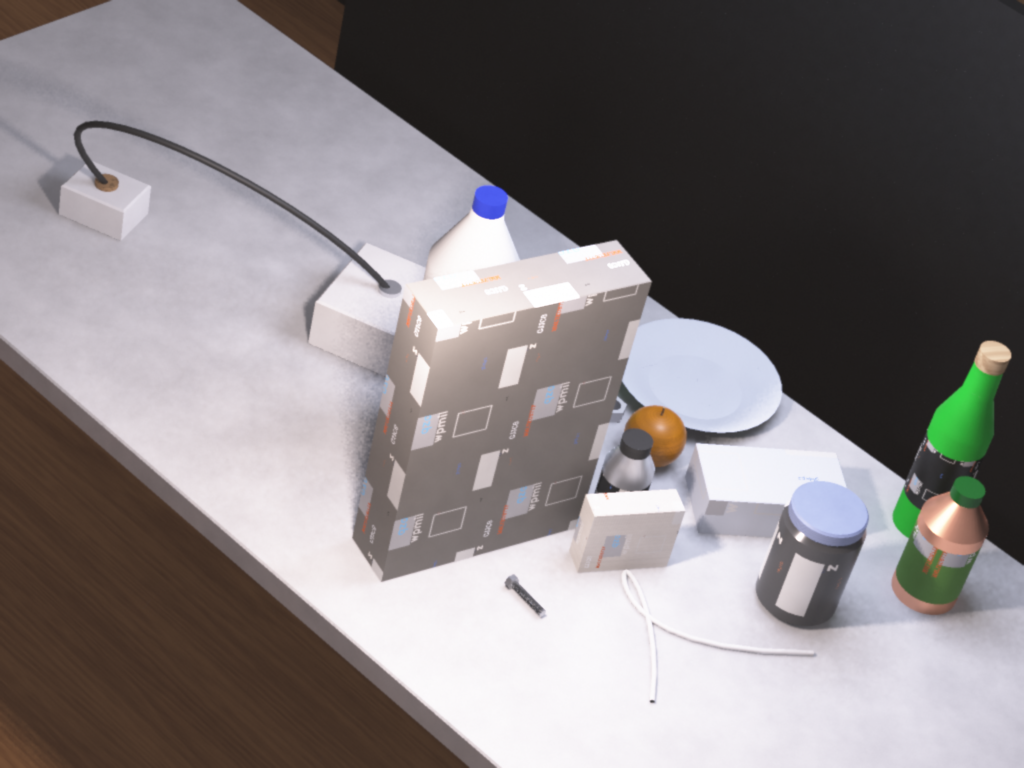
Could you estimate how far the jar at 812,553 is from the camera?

212 cm

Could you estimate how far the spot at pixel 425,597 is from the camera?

212 cm

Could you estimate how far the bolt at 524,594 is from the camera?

213 cm

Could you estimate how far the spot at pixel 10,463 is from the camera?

299 cm

